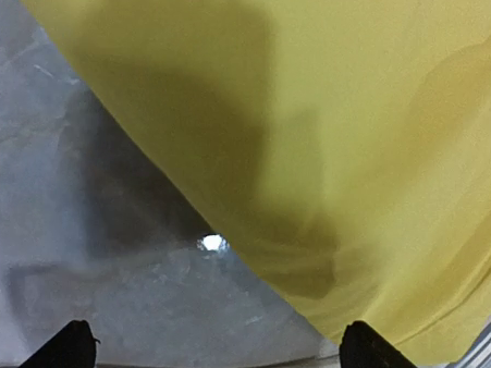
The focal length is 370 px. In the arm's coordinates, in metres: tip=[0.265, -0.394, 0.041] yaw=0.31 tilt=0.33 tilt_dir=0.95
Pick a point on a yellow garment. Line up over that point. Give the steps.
Yellow garment: pixel (329, 65)
Going straight down, the gripper lands at: (189, 275)
Offset right in the image ≈ 0.041 m
Offset up in the image ≈ 0.073 m
Image right, in the arm's axes = (cos(yaw), sin(yaw)) = (cos(0.31), sin(0.31)) = (0.952, 0.305)
Image up, in the arm's axes = (-sin(yaw), cos(yaw)) = (-0.305, 0.952)
Move = offset right × image right + offset up × image up = 0.041 × (0.952, 0.305) + 0.073 × (-0.305, 0.952) = (0.017, 0.082) m
New position = tip + move = (0.265, -0.394) + (0.017, 0.082) = (0.282, -0.312) m
Length of the move = √(0.017² + 0.082²) = 0.084 m
Already lined up (within 0.02 m)? 0.084 ≥ 0.02, so no
